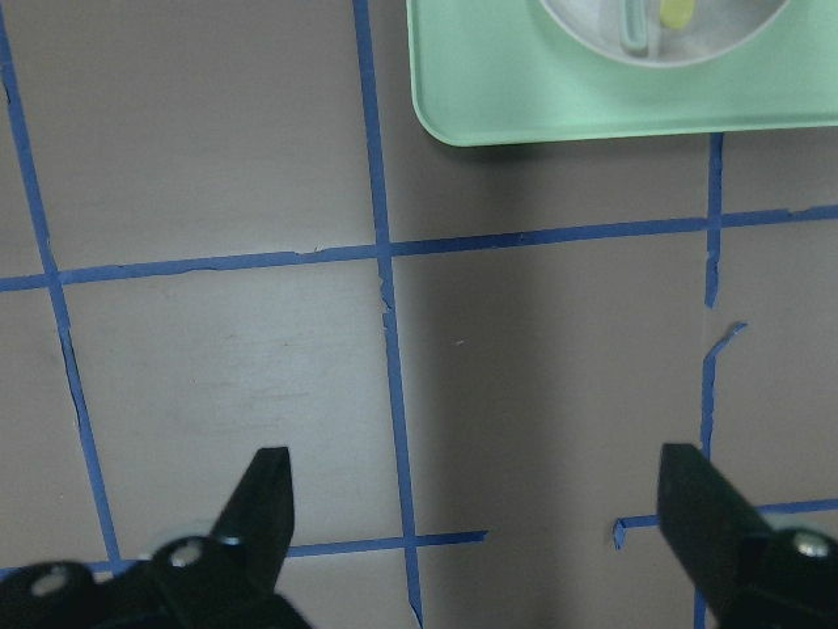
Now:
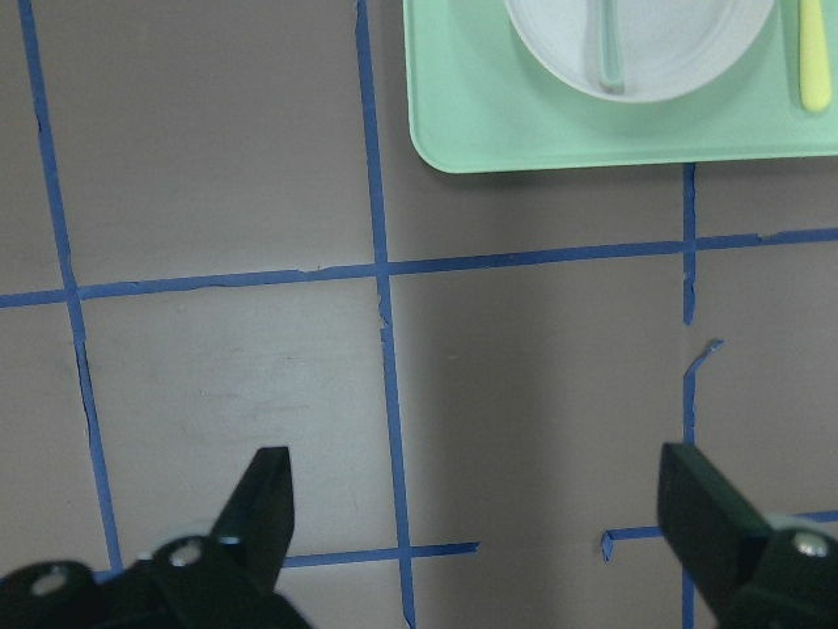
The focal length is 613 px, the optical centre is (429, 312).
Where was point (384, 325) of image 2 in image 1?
[386, 310]
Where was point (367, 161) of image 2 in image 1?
[366, 133]
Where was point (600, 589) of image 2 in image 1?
[611, 576]
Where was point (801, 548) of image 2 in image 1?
on the gripper
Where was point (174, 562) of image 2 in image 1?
on the gripper
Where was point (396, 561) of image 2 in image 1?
[401, 550]
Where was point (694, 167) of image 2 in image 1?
[722, 137]
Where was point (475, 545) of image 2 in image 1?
[483, 534]
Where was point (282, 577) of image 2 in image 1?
[283, 572]
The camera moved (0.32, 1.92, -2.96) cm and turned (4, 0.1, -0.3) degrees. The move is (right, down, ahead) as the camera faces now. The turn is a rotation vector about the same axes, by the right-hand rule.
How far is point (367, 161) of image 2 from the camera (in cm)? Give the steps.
Same point in image 1: (366, 133)
Lens distortion: small
Without the rotation = (366, 133) rotated by (-4, -0.1, 0.3) degrees = (367, 178)
Parallax in y = 178 - 161 = 17 px
Pixels from centre = 178 - 312 = -134 px
Depth = (focal length · move down - pixels from centre · move ahead) / parallax = (613 · 1.92 - (-134) · (-2.96)) / 17 = (1176.96 - 396.64) / 17 = 780.32 / 17 = 45.9 cm
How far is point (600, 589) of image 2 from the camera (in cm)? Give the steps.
Same point in image 1: (611, 576)
Lens distortion: small
Without the rotation = (611, 576) rotated by (-4, -0.1, 0.3) degrees = (614, 629)
Parallax in y = 629 - 589 = 40 px
Pixels from centre = 629 - 312 = 317 px
Depth = (focal length · move down - pixels from centre · move ahead) / parallax = (613 · 1.92 - 317 · (-2.96)) / 40 = (1176.96 - (-938.32)) / 40 = 2115.28 / 40 = 52.9 cm
